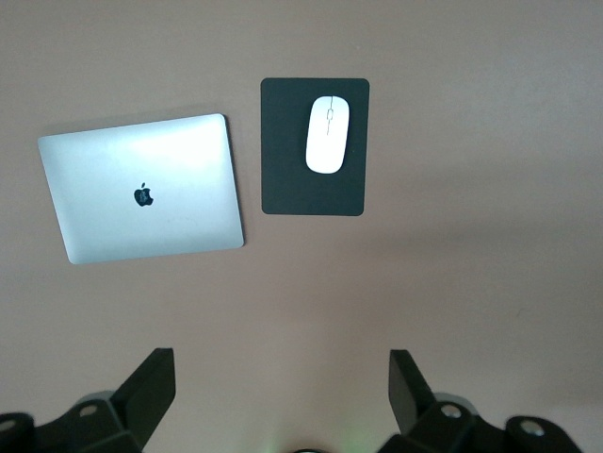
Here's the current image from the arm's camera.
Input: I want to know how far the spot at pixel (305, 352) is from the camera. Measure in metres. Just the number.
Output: 0.649
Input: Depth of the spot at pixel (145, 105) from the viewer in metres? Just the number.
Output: 0.565
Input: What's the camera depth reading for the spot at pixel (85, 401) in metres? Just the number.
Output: 0.107
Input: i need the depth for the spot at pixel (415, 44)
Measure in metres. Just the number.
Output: 0.534
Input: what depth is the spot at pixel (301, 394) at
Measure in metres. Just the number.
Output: 0.668
